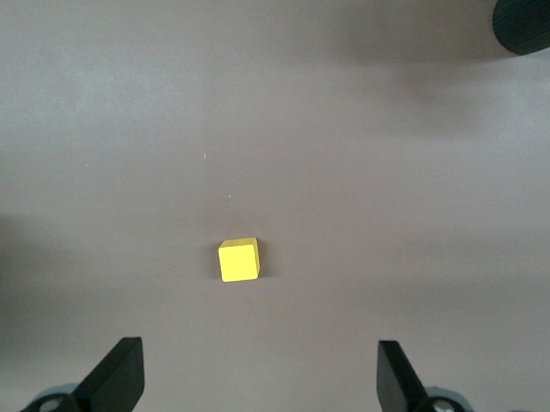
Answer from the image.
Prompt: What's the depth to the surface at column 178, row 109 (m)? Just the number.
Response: 0.572

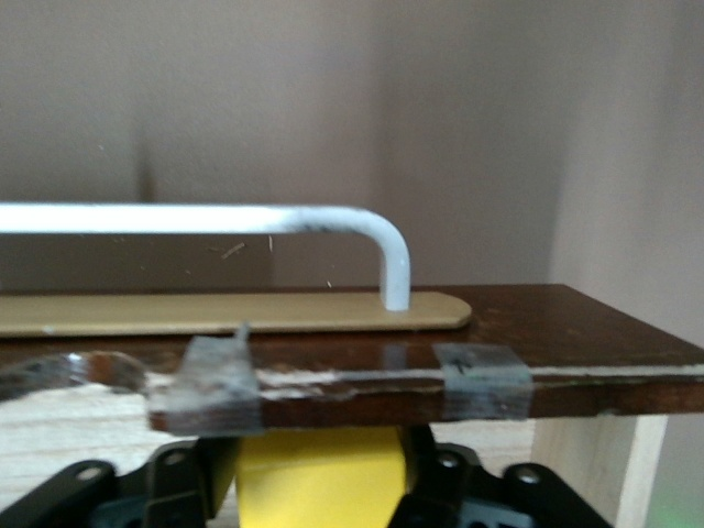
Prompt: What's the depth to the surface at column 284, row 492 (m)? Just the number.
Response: 0.124

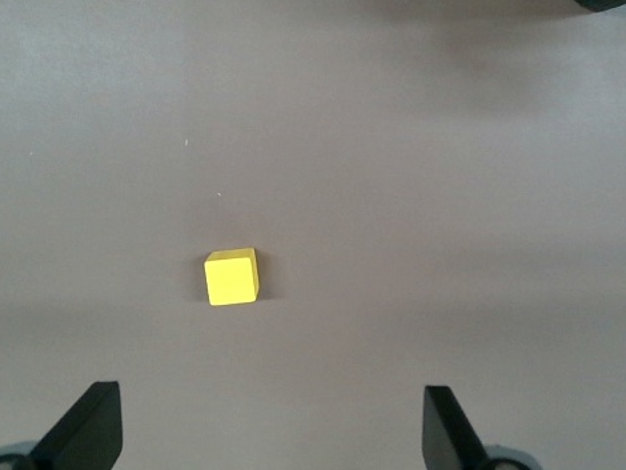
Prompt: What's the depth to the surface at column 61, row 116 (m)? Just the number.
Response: 0.555

